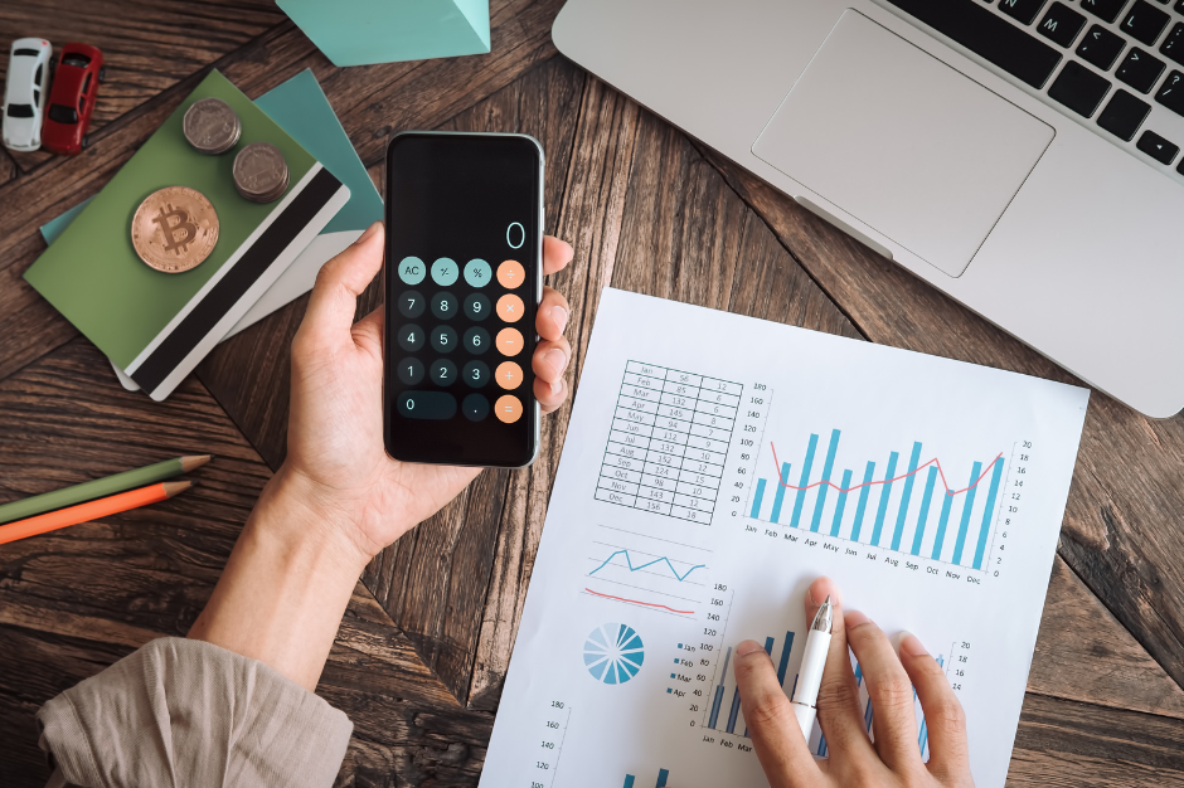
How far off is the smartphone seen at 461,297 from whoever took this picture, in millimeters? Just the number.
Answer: 370
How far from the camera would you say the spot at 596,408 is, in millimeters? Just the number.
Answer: 409
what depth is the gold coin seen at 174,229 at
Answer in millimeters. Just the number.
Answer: 413
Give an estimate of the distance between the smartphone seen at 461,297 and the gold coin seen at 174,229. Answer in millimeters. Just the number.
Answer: 147
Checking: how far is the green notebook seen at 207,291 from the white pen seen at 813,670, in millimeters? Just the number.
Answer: 312
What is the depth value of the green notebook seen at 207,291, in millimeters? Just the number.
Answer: 413
